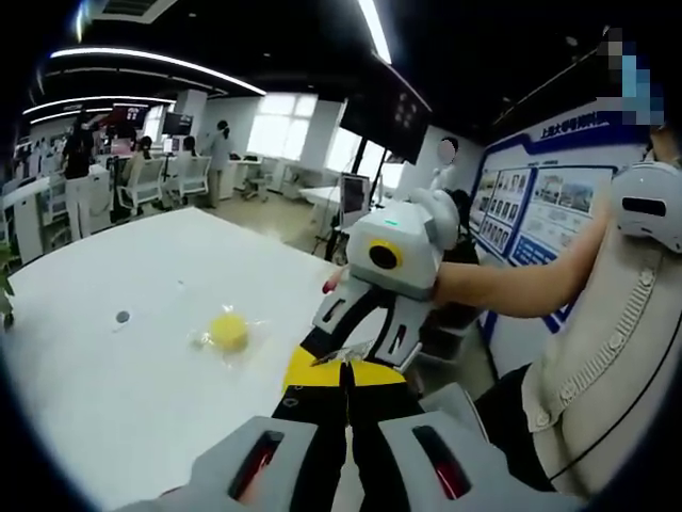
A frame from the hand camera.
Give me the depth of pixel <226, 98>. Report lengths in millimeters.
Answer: It's 4588 millimeters away.
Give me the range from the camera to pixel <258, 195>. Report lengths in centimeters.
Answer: 446.8 centimeters.
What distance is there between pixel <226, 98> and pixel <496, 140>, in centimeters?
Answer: Just about 673.2 centimeters.
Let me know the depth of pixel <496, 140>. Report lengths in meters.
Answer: Estimated at 3.022 meters.
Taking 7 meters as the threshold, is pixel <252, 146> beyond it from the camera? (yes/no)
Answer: no
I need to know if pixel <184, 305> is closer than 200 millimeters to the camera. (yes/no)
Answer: no
